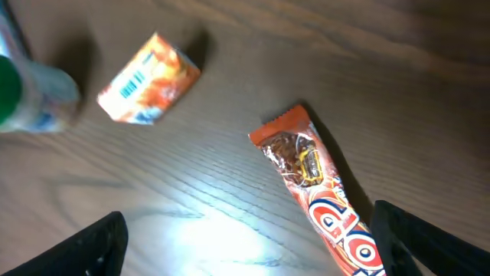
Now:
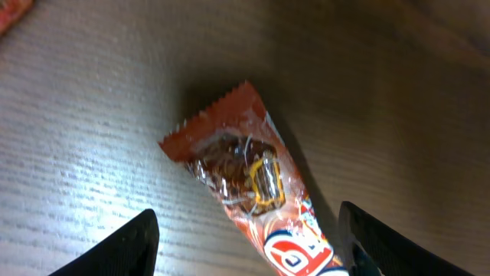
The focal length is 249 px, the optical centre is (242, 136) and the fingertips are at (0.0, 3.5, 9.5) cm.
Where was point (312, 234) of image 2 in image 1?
[342, 203]
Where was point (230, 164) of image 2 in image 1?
[286, 150]
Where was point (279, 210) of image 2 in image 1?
[319, 185]
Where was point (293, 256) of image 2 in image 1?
[329, 218]
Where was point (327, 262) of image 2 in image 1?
[353, 226]
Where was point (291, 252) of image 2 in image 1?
[327, 215]
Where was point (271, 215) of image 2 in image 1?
[314, 188]
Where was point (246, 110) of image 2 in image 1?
[297, 121]
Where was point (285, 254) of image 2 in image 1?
[323, 216]
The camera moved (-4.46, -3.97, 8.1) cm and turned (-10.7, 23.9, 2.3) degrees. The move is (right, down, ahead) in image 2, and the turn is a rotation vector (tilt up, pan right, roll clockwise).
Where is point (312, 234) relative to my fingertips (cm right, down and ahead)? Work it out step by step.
In image 1: (342, 203)
Lens distortion: small
With the camera's turn undone = (342, 203) rotated by (10.7, -23.9, -2.3) degrees = (233, 150)
Parallax in y = 150 - 234 = -84 px
Pixels from centre = 150 - 136 = 14 px
Depth = (focal length * move down - pixels from centre * move ahead) / parallax = (249 * (-3.97) - 14 * 8.1) / (-84) = (-988.53 - 113.4) / (-84) = -1101.93 / (-84) = 13.1 cm
Right of the camera = (x - centre x) * depth / focal length = (312 - 242) * 13.1 / 249 = 3.7 cm
Down from the camera = (y - centre y) * depth / focal length = (234 - 136) * 13.1 / 249 = 5.2 cm
From the fingertips = (right, down, depth) - fingertips = (3.7, 5.2, 13.1) - (0.0, 3.5, 9.5) = (3.7, 1.7, 3.6) cm
Would closing now pinch that exact spot? no
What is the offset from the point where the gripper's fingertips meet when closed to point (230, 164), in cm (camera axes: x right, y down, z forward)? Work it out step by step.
In image 1: (286, 150)
Lens distortion: small
With the camera's turn undone = (286, 150) rotated by (10.7, -23.9, -2.3) degrees = (180, 103)
Parallax in y = 103 - 164 = -61 px
Pixels from centre = 103 - 136 = -33 px
Depth = (focal length * move down - pixels from centre * move ahead) / parallax = (249 * (-3.97) - (-33) * 8.1) / (-61) = (-988.53 - (-267.3)) / (-61) = -721.23 / (-61) = 11.8 cm
Right of the camera = (x - centre x) * depth / focal length = (230 - 242) * 11.8 / 249 = -0.6 cm
Down from the camera = (y - centre y) * depth / focal length = (164 - 136) * 11.8 / 249 = 1.3 cm
From the fingertips = (right, down, depth) - fingertips = (-0.6, 1.3, 11.8) - (0.0, 3.5, 9.5) = (-0.6, -2.2, 2.3) cm
Would closing now pinch that exact spot? no
